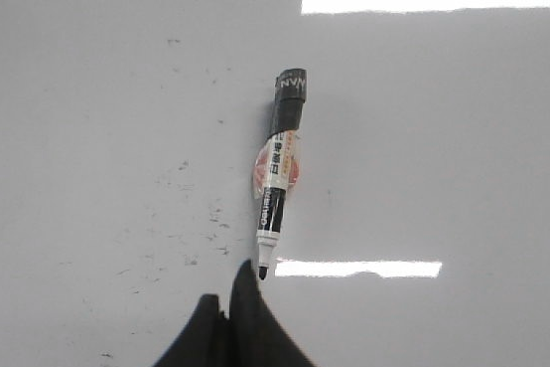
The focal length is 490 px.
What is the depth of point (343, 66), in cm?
34.7
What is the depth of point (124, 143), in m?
0.342
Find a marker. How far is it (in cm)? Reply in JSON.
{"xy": [290, 85], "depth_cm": 31.6}
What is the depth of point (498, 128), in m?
0.337
